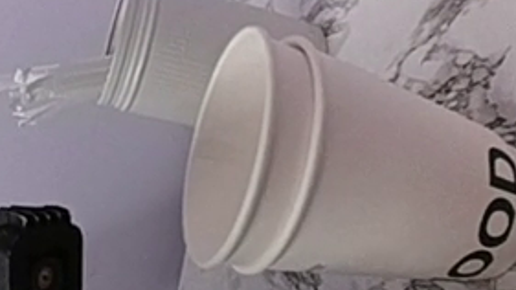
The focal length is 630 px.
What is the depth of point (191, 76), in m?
0.440
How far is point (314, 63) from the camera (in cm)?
19.9
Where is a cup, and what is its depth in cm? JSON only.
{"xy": [355, 177], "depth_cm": 19.6}
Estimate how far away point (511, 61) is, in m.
0.257
